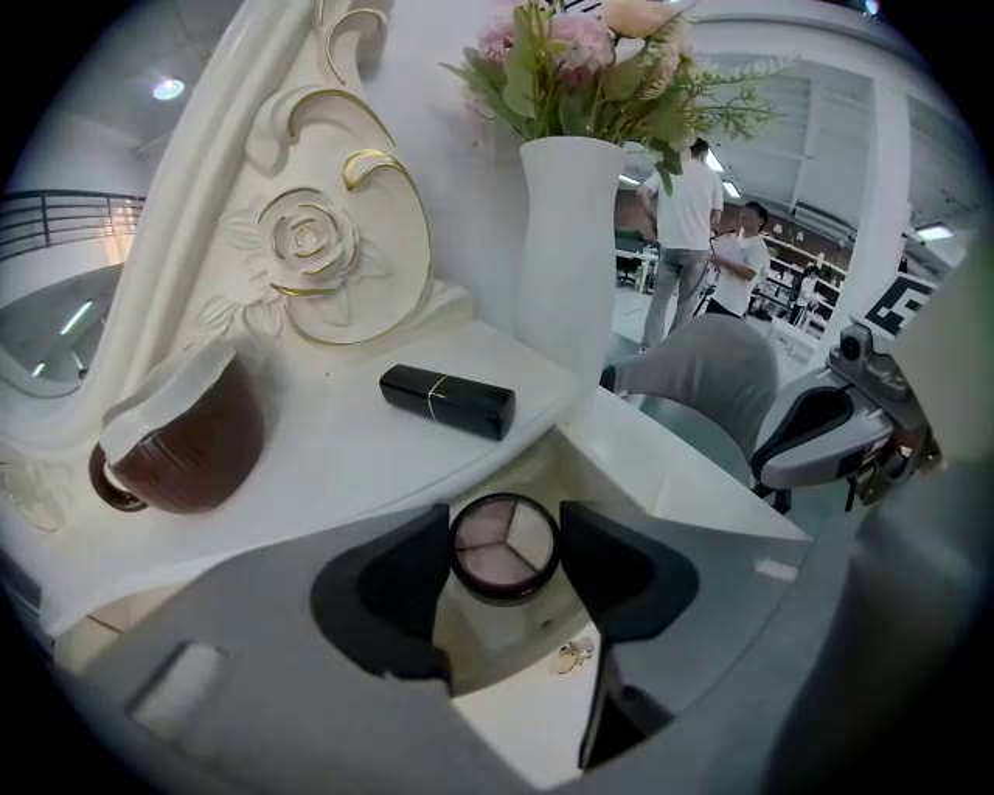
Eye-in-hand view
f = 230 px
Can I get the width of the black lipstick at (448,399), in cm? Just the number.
2.4
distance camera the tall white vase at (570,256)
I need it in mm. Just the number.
150
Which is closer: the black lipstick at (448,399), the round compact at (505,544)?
round compact
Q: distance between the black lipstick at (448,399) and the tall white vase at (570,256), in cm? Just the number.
13.2
